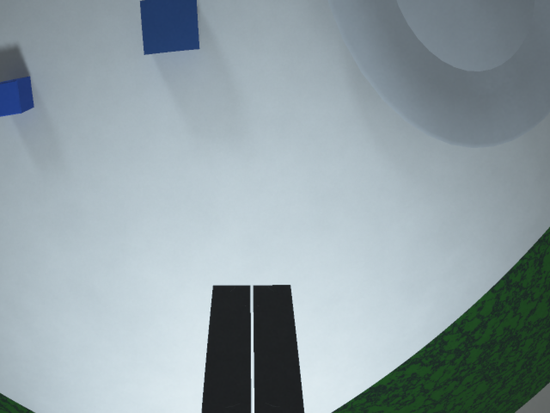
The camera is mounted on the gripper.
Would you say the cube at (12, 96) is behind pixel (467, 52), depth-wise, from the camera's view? No.
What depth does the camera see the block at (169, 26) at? Somewhere near 6.2 inches.
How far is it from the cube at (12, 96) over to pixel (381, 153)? roughly 9.1 inches
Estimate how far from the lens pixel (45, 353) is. Around 10.3 inches.
